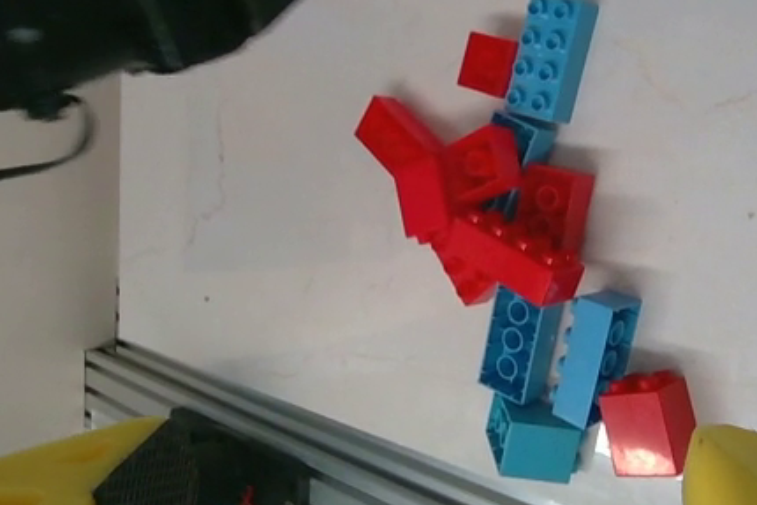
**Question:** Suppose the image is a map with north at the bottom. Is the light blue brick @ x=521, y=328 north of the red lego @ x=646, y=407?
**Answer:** No

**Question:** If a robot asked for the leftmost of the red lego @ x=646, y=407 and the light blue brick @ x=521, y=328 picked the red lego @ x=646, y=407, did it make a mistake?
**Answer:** Yes

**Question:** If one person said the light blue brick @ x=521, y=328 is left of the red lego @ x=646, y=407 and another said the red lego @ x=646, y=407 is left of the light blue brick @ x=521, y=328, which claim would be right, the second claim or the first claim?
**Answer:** The first claim

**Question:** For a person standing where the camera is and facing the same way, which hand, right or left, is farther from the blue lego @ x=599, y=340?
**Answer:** Left

